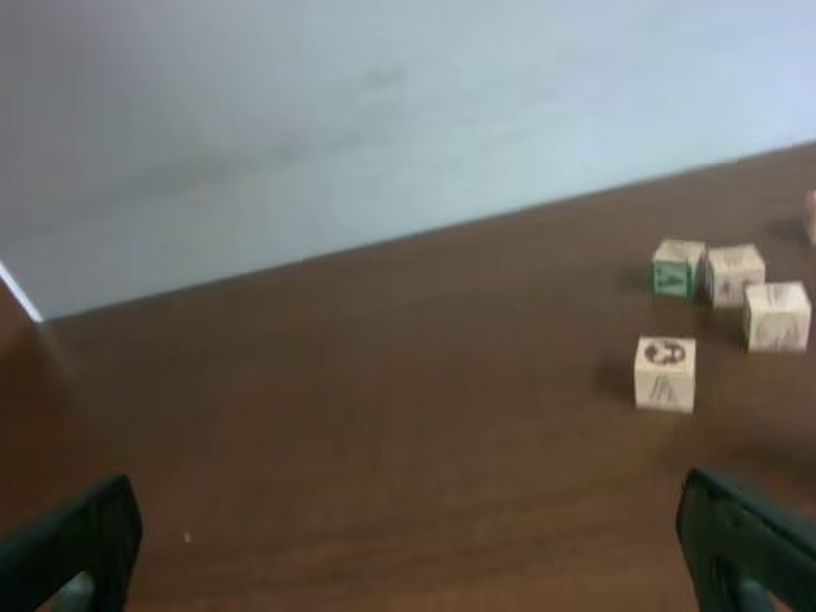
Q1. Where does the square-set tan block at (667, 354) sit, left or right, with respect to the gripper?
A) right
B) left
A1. A) right

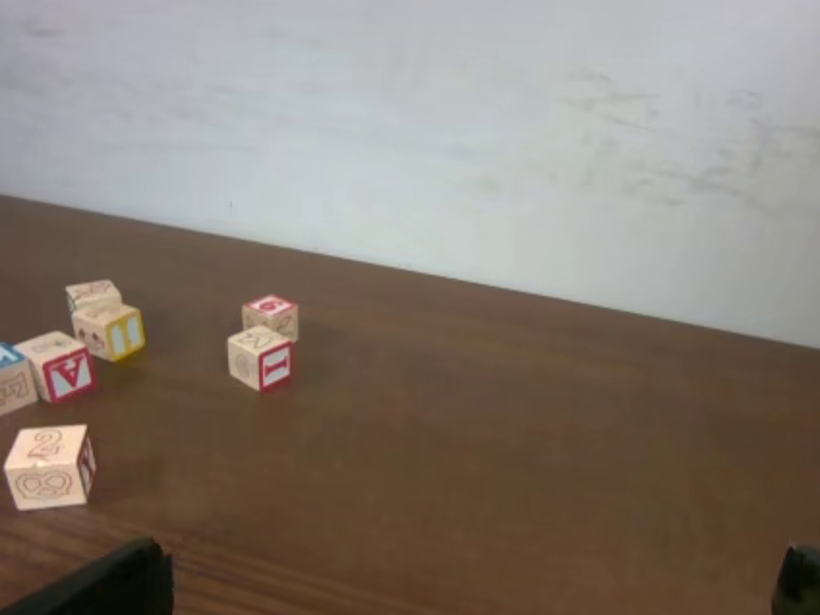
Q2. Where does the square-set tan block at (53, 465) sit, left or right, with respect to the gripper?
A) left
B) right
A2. A) left

